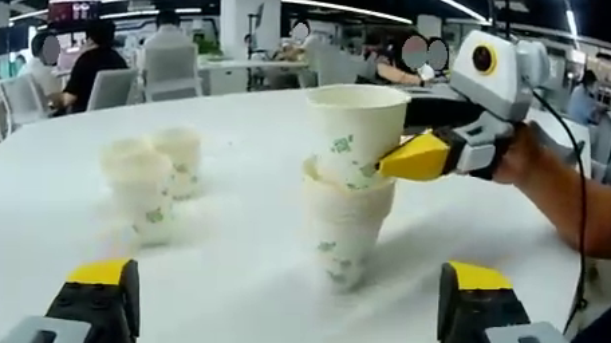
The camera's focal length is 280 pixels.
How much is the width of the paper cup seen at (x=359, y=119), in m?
Around 0.05m
